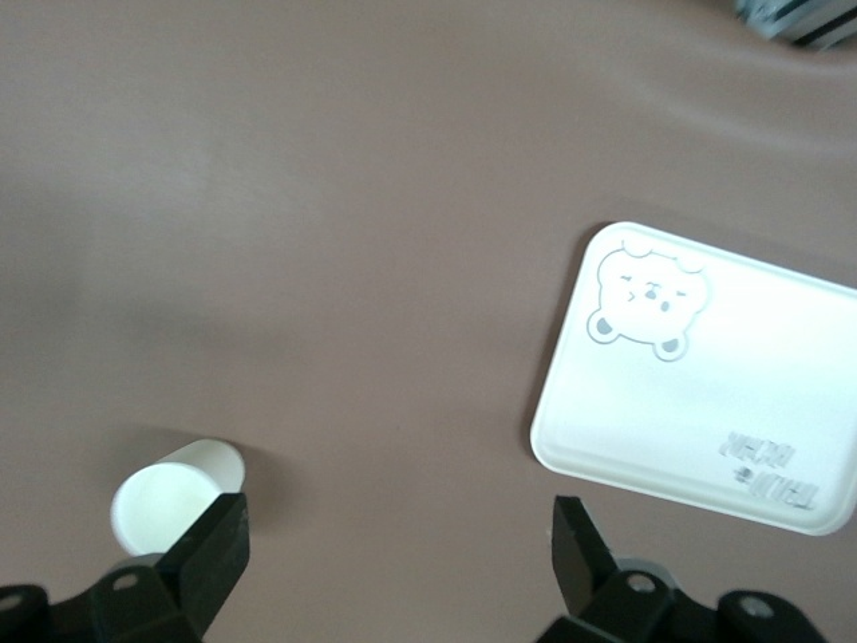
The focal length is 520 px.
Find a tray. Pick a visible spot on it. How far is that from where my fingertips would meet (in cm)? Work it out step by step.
Where the fingertips would meet: pixel (400, 523), depth ≈ 16.4 cm
Tray: pixel (700, 389), depth ≈ 46.0 cm
Ahead = object depth - fingertip depth = 46.0 - 16.4 = 29.6 cm
Right of the fingertips ≈ 25.0 cm
Down from the fingertips ≈ -0.7 cm
Distance = √(ahead² + right² + down²) = √(29.6² + 25.0² + (-0.7)²) = 38.8 cm
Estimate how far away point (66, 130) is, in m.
0.407
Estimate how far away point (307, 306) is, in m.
0.434
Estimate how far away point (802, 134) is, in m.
0.441
